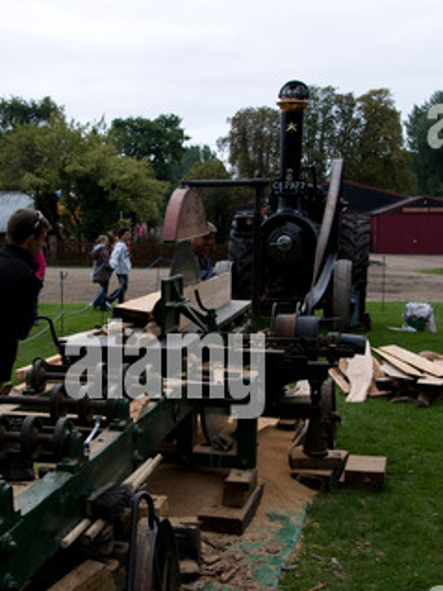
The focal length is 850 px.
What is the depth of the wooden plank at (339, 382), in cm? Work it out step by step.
Endpoints: (332, 368), (349, 393)
Physical span ~ 38.4 cm
Span in pixels = sqrt((349 - 332)**2 + (393 - 368)**2) = 30 px
Distance = focal length * physical span / span in pixels = 850 * 38.4 / 30 = 1088.0 cm
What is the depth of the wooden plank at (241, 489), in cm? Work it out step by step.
Endpoints: (239, 470), (239, 509)
Physical span ~ 27.2 cm
Span in pixels = 509 - 470 = 39 px
Distance = focal length * physical span / span in pixels = 850 * 27.2 / 39 = 592.8 cm
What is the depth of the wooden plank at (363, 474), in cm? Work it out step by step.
Endpoints: (342, 473), (386, 473)
Physical span ~ 34.4 cm
Span in pixels = 386 - 342 = 44 px
Distance = focal length * physical span / span in pixels = 850 * 34.4 / 44 = 664.5 cm
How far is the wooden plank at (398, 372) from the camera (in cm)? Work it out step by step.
Endpoints: (383, 361), (411, 379)
Physical span ~ 40.6 cm
Span in pixels = sqrt((411 - 383)**2 + (379 - 361)**2) = 33 px
Distance = focal length * physical span / span in pixels = 850 * 40.6 / 33 = 1045.8 cm
